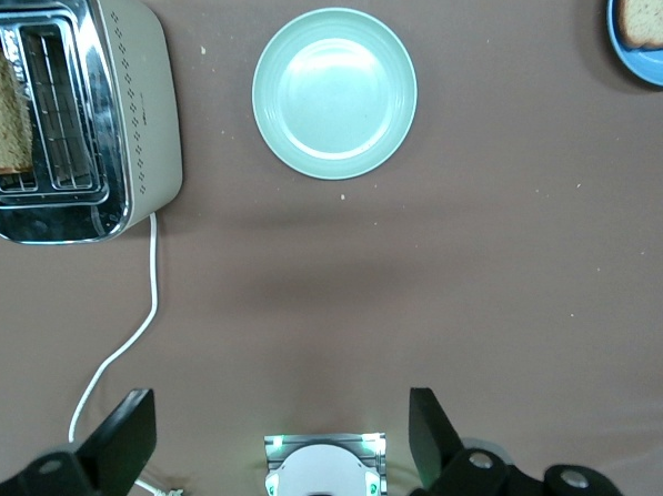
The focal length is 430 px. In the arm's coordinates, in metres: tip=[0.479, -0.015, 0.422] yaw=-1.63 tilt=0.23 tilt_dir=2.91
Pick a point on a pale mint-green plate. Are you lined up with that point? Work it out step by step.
Pale mint-green plate: pixel (333, 93)
Spot straight below the gripper: (316, 179)
Offset right in the image ≈ 0.024 m
Offset up in the image ≈ 0.109 m
Image right, in the arm's axes = (cos(yaw), sin(yaw)) = (cos(-1.63), sin(-1.63)) = (-0.059, -0.998)
Image up, in the arm's axes = (-sin(yaw), cos(yaw)) = (0.998, -0.059)
Move = offset right * image right + offset up * image up = 0.024 * (-0.059, -0.998) + 0.109 * (0.998, -0.059) = (0.107, -0.030) m
Target = tip + move = (0.479, -0.015) + (0.107, -0.030) = (0.586, -0.045) m
Distance to move = sqrt(0.107^2 + (-0.030)^2) = 0.111 m
Lined up (within 0.02 m)? 0.111 >= 0.02, so no
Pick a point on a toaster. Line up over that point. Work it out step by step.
Toaster: pixel (142, 107)
Spot straight below the gripper: (316, 179)
Offset right in the image ≈ -0.169 m
Offset up in the image ≈ 0.100 m
Image right, in the arm's axes = (cos(yaw), sin(yaw)) = (cos(-1.63), sin(-1.63)) = (-0.059, -0.998)
Image up, in the arm's axes = (-sin(yaw), cos(yaw)) = (0.998, -0.059)
Move = offset right * image right + offset up * image up = -0.169 * (-0.059, -0.998) + 0.100 * (0.998, -0.059) = (0.110, 0.163) m
Target = tip + move = (0.479, -0.015) + (0.110, 0.163) = (0.589, 0.148) m
Distance to move = sqrt(0.110^2 + 0.163^2) = 0.197 m
Lined up to begin with (within 0.02 m)? 0.197 >= 0.02, so no
